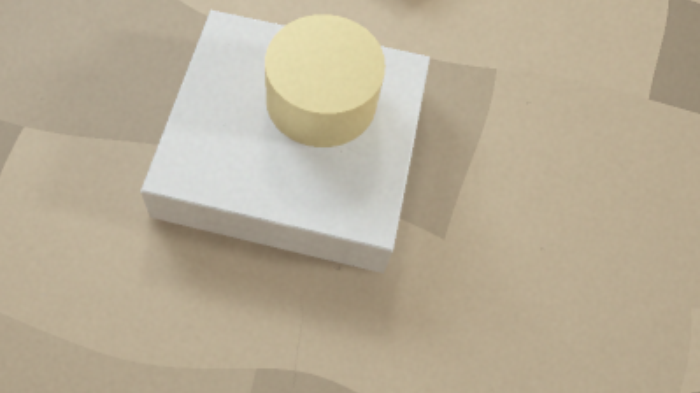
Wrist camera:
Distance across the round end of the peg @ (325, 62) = 3.2 centimeters
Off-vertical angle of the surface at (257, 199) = 90°
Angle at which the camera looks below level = 64°
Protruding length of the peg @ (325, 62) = 1.8 centimeters
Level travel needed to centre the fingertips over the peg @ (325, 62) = 10.4 centimeters
